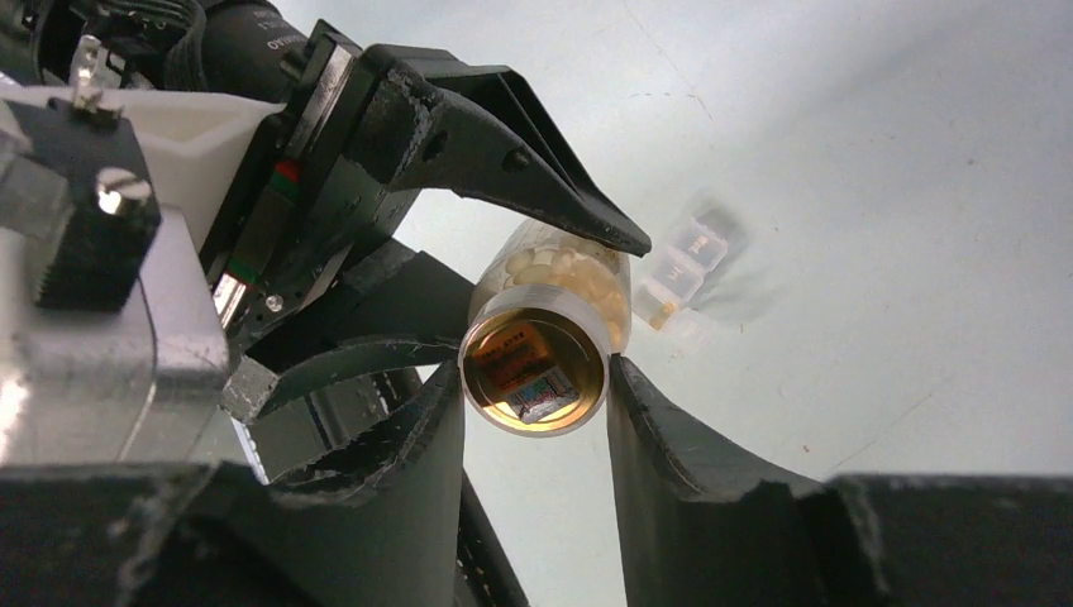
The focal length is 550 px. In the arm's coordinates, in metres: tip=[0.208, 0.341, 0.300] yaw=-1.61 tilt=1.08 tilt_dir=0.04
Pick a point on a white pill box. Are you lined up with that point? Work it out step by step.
White pill box: pixel (682, 273)
Going straight down, the gripper lands at: (538, 368)
Offset right in the image ~ 0.071 m
Offset up in the image ~ 0.093 m
Image right, in the arm's axes = (cos(yaw), sin(yaw)) = (cos(-1.61), sin(-1.61)) = (-0.039, -0.999)
Image up, in the arm's axes = (-sin(yaw), cos(yaw)) = (0.999, -0.039)
Move = offset right * image right + offset up * image up = 0.071 * (-0.039, -0.999) + 0.093 * (0.999, -0.039) = (0.090, -0.075) m
Target = tip + move = (0.208, 0.341) + (0.090, -0.075) = (0.298, 0.266) m
Distance to move = sqrt(0.090**2 + (-0.075)**2) = 0.117 m
Lined up (within 0.02 m)? 0.117 >= 0.02, so no
